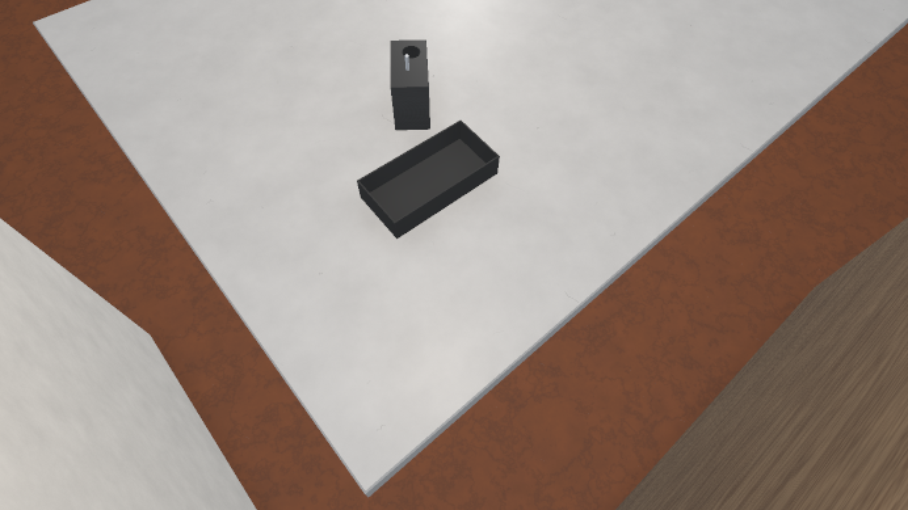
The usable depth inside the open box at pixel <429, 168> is 3.3 cm.
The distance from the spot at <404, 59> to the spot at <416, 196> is 17.6 cm.
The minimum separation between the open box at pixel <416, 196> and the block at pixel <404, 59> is 3.6 cm.
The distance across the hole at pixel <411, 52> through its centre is 2.3 cm.
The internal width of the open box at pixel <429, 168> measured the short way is 7.2 cm.
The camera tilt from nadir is 29 degrees.
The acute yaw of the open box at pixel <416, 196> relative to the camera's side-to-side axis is 39 degrees.
